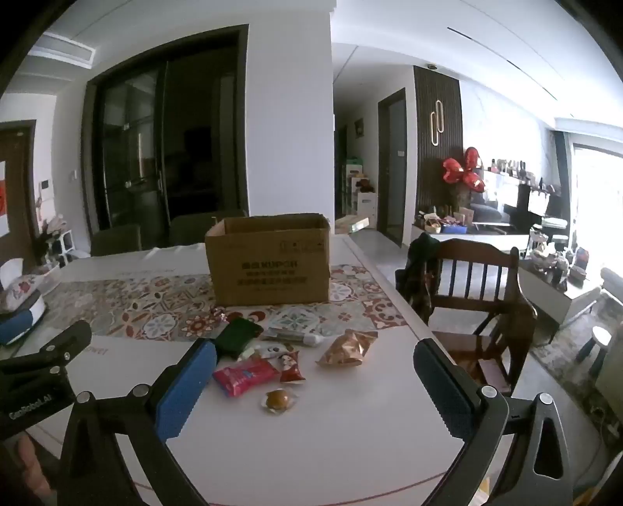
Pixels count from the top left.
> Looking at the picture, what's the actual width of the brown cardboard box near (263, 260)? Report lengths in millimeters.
224 millimeters
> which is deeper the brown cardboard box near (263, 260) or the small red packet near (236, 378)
the brown cardboard box
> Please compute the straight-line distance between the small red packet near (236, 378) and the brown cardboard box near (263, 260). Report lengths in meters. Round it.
0.22 meters
